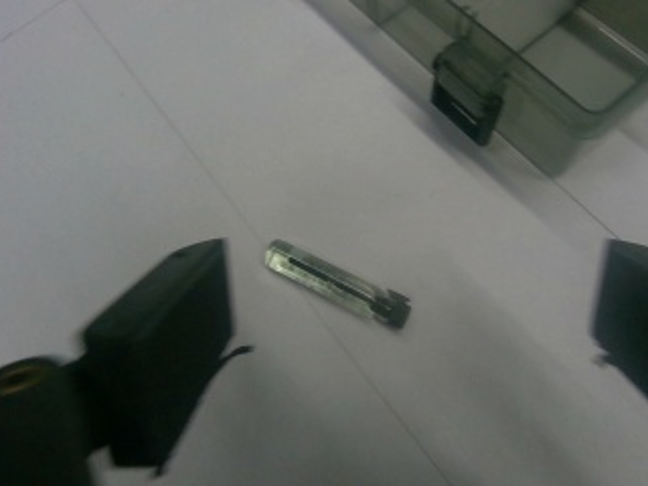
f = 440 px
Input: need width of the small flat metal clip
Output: 1.2 cm
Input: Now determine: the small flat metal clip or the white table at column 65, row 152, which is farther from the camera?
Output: the white table
